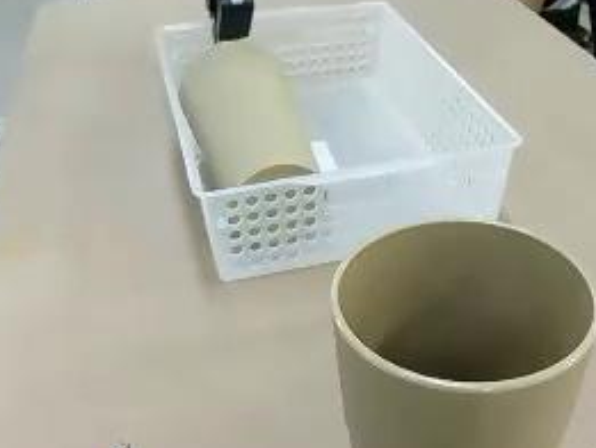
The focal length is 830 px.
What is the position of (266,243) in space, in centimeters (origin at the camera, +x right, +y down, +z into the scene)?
(-2.0, 1.2, 51.5)

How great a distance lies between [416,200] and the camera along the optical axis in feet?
1.711

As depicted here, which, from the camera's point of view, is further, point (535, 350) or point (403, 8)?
point (403, 8)

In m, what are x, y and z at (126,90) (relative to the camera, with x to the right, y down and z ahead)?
(-0.167, -0.128, 0.787)

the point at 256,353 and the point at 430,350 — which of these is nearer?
the point at 430,350

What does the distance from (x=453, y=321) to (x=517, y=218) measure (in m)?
0.280

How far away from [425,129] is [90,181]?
0.901 ft

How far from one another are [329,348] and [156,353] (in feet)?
0.331

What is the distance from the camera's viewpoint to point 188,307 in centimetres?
50.9

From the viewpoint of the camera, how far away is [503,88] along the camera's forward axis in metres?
0.747

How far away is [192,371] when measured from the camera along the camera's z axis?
1.512 feet

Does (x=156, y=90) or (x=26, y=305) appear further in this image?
(x=156, y=90)

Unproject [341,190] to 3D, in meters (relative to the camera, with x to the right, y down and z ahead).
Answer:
(0.026, -0.020, 0.499)

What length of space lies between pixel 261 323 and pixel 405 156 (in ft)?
0.725

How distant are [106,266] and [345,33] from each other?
0.323 metres

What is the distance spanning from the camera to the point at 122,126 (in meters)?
0.721

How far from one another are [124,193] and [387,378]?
1.406 ft

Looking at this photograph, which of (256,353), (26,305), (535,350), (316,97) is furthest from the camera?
(316,97)

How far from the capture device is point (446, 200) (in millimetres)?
527

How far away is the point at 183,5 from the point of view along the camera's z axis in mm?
991

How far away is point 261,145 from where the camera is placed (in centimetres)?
52.8

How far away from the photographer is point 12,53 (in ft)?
10.308

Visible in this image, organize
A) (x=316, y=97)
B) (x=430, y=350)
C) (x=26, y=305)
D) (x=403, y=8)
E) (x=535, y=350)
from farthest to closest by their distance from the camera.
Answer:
(x=403, y=8)
(x=316, y=97)
(x=26, y=305)
(x=430, y=350)
(x=535, y=350)
